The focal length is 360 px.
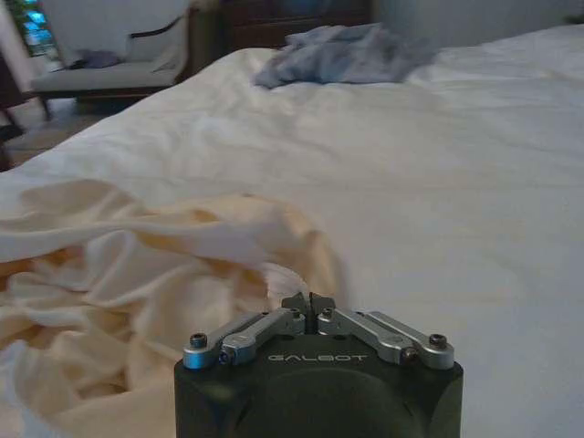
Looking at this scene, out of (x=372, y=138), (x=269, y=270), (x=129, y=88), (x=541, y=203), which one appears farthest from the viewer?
(x=129, y=88)

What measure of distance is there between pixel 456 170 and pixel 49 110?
4044mm

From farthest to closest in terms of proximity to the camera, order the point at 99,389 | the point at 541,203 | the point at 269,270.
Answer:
the point at 541,203, the point at 269,270, the point at 99,389

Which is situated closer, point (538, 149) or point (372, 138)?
point (538, 149)

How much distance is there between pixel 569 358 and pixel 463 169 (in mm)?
285

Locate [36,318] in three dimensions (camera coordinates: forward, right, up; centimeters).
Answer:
(23.3, -16.6, -6.4)

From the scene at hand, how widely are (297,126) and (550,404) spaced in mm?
551

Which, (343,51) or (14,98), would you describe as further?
(14,98)

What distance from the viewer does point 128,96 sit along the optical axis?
122.07 inches

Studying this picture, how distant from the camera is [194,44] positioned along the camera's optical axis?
2.78 m

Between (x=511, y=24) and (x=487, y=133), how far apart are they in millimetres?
3110

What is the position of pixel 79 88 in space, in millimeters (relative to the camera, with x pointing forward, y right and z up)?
(3168, -1857, 1181)

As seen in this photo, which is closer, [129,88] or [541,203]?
[541,203]

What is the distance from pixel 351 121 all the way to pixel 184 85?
678 millimetres

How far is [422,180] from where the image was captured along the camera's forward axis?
0.45m

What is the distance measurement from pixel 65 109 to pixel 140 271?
438.2 centimetres

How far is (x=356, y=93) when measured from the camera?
31.66 inches

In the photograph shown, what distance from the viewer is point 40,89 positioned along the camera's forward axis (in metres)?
3.24

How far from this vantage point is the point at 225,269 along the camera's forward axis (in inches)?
10.97

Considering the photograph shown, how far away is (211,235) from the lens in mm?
264

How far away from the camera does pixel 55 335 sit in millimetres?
235

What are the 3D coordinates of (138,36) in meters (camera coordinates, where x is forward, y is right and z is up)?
(3.479, -1.466, 1.816)

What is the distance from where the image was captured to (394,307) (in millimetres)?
284
